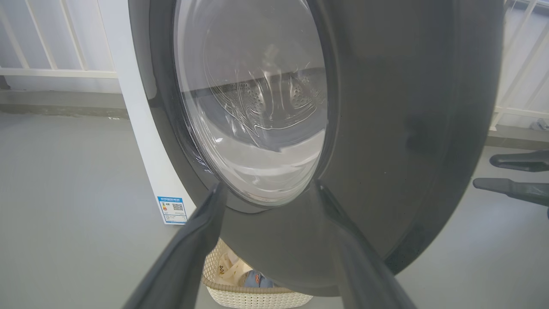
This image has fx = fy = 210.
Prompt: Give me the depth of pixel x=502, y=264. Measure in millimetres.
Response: 583 mm

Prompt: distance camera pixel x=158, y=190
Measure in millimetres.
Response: 535 mm

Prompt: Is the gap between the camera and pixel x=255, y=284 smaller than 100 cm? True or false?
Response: True

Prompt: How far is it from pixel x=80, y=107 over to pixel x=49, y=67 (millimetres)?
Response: 256 mm

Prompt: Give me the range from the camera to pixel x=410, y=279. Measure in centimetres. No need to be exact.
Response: 54 cm

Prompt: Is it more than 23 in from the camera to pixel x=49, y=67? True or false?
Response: True

